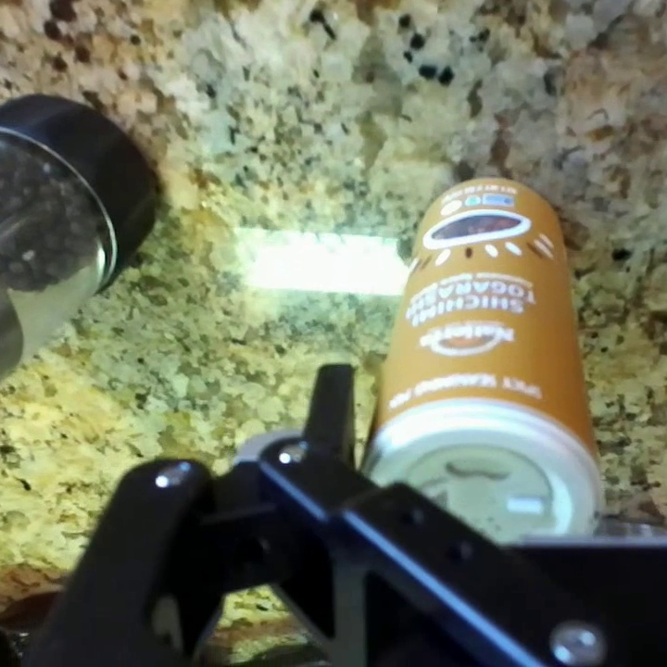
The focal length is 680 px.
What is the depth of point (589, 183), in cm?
21.1
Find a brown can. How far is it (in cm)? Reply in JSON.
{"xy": [484, 424], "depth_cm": 12.8}
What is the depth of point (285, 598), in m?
0.115
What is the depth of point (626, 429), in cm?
26.7
